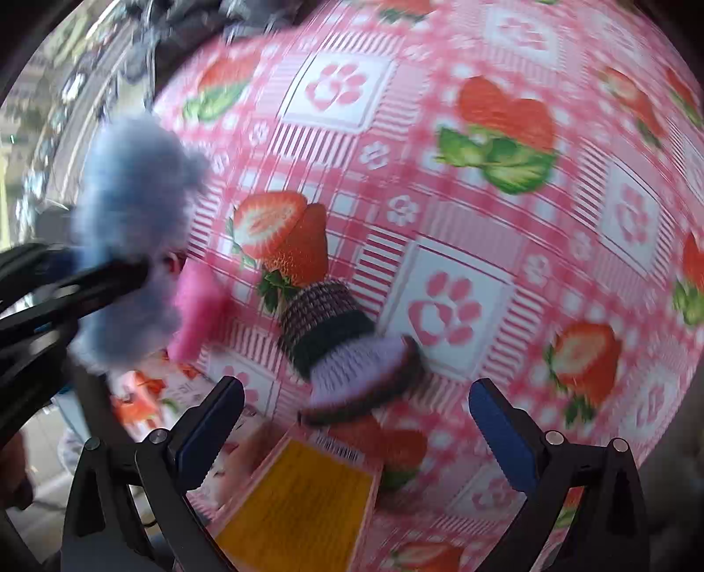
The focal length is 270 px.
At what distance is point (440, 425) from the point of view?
151 mm

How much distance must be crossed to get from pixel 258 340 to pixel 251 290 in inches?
1.35

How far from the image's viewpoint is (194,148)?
169mm

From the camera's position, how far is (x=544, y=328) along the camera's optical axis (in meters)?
0.127

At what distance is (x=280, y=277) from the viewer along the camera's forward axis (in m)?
0.164

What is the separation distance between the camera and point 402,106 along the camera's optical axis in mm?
129

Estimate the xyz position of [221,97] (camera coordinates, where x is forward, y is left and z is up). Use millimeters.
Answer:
(157, 112, 171)

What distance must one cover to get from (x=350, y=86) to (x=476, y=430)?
0.778ft

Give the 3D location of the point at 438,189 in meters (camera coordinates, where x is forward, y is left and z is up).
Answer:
(0.133, -0.046, 0.061)

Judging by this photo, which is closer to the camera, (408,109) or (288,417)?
(408,109)

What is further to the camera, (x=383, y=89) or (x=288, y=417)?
(x=288, y=417)

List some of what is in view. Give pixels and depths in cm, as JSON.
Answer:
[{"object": "knitted sock", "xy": [339, 339], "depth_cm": 14.3}]

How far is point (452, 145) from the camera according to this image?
0.415 ft

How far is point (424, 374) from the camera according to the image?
149 mm

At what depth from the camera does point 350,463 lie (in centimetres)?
15.8

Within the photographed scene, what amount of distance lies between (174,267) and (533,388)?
0.266m

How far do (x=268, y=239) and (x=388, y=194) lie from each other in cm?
7.9
